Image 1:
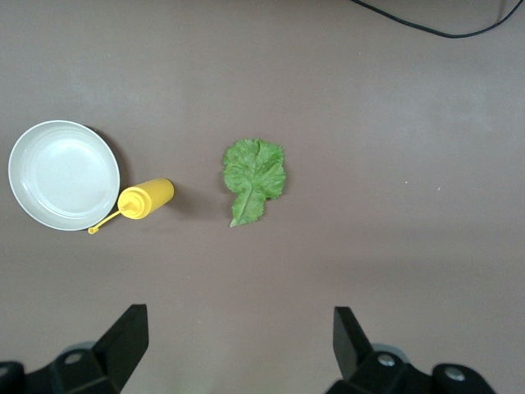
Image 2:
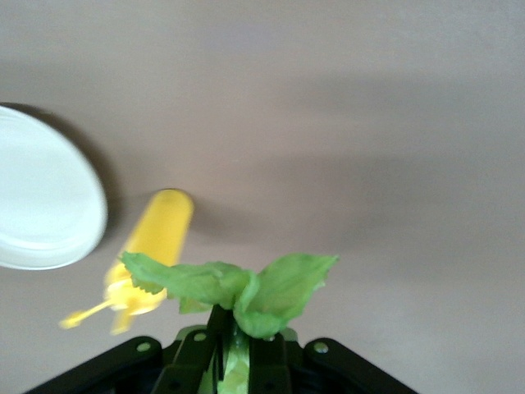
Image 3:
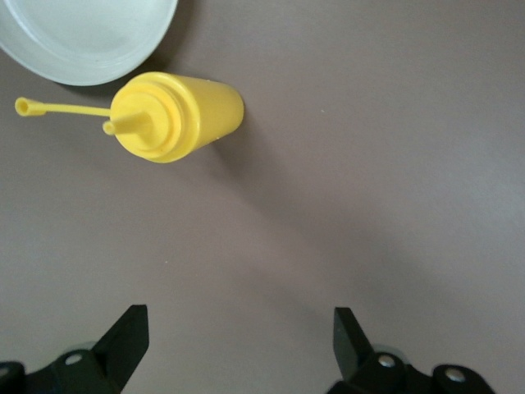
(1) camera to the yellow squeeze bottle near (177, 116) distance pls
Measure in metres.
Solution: 0.156
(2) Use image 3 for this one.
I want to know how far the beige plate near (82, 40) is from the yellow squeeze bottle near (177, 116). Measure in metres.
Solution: 0.209
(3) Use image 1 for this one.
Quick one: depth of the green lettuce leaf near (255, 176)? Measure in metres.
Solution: 0.569
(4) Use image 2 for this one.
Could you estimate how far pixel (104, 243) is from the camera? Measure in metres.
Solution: 0.392
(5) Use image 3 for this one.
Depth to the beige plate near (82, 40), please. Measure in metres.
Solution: 0.289
